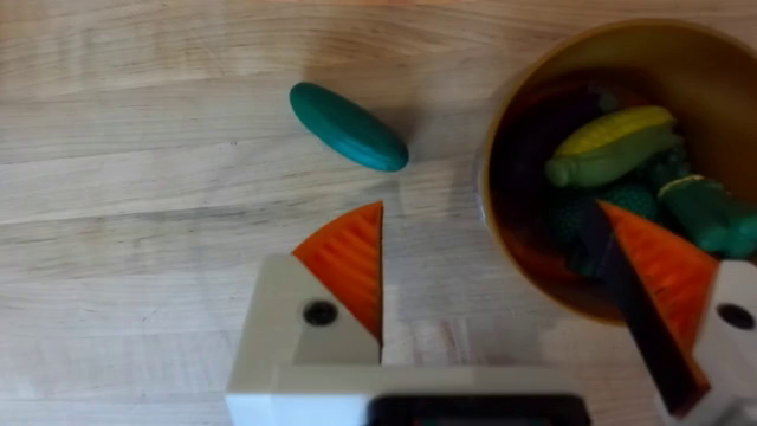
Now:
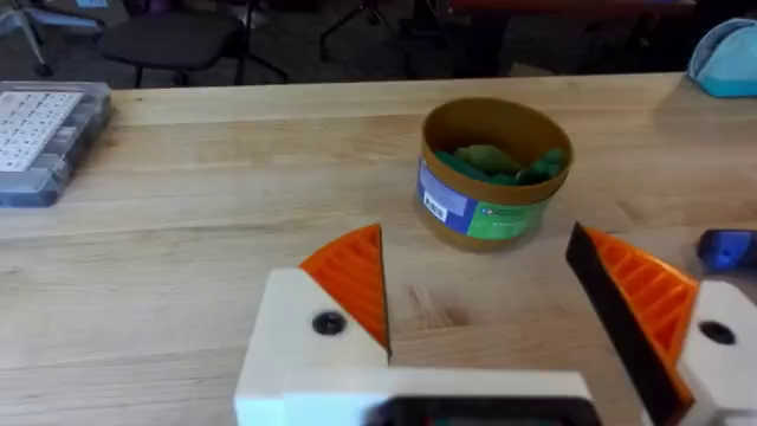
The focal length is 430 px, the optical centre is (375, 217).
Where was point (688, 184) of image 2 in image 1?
out of view
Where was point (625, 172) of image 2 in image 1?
out of view
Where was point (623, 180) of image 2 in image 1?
out of view
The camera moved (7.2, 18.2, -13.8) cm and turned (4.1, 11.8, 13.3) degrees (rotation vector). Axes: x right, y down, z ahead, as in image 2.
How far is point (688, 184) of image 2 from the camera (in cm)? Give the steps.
In image 1: out of view, so can't triangulate
Depth by eye ≈ 47.0 cm
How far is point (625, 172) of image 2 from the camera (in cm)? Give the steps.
In image 1: out of view, so can't triangulate
Depth by eye ≈ 46.5 cm
